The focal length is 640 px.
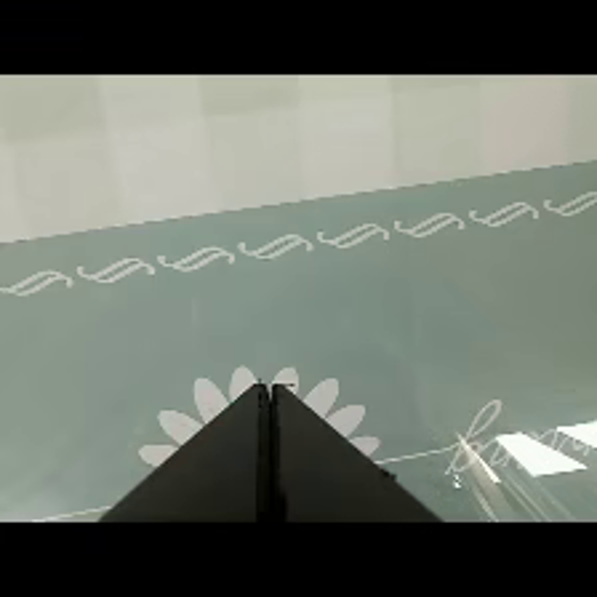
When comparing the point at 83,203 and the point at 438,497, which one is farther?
the point at 438,497

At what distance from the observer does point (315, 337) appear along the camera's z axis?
0.978ft

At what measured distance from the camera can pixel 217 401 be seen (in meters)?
0.299

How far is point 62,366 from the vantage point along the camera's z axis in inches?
11.25

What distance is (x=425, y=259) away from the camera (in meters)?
0.296

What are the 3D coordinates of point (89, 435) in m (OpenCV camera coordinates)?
(-0.087, 0.059, 0.296)

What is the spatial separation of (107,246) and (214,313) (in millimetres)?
55

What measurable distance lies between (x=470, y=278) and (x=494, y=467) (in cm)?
10.3

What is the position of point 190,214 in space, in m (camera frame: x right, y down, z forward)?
(-0.038, -0.041, 0.275)

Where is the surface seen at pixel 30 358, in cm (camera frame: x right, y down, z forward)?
(-10.9, 2.2, 28.3)

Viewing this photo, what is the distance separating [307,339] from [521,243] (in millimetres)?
110

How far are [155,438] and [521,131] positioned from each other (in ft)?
0.713

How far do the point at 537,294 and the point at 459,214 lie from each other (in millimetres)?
57

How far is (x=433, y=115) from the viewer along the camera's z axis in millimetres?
278

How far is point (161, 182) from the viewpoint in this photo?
0.884 feet

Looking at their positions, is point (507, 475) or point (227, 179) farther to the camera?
point (507, 475)

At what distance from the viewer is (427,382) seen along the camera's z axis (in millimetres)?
312

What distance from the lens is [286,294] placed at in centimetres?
29.1

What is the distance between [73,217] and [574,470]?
0.281 meters

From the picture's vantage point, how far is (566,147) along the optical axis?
290mm
